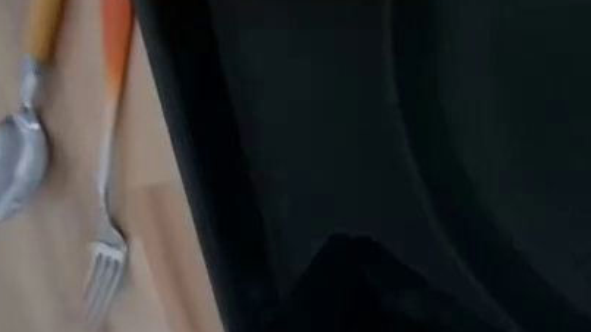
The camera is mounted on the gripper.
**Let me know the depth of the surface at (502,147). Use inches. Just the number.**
6.5

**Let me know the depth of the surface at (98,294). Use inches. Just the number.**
10.7

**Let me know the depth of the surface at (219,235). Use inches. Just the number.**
8.1

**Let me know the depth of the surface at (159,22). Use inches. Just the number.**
7.6

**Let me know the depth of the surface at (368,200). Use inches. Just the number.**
7.5

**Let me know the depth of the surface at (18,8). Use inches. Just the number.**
9.8

